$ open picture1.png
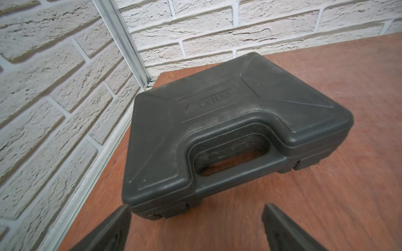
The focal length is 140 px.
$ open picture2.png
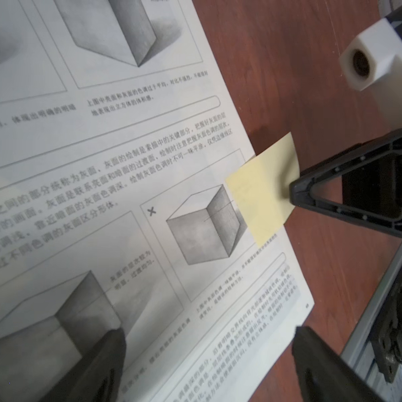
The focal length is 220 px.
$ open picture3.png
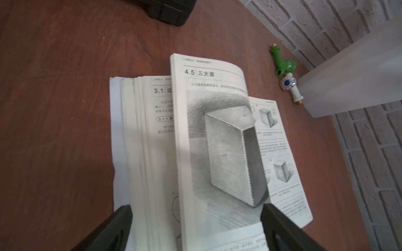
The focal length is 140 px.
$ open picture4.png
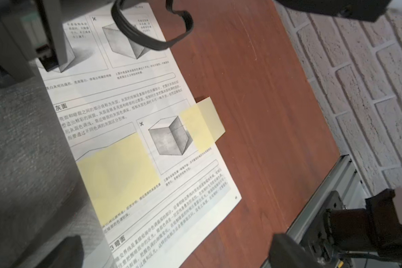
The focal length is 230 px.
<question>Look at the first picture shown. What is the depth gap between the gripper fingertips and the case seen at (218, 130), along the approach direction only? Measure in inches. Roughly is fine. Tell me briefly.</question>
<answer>Looks like 3 inches.</answer>
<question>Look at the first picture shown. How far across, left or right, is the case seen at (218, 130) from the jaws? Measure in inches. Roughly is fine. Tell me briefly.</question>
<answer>Around 1 inch right.</answer>
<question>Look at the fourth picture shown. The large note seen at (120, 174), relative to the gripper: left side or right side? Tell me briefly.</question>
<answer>Left for the large note seen at (120, 174).</answer>
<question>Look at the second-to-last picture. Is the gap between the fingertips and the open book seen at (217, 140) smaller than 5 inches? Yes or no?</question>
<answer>yes</answer>
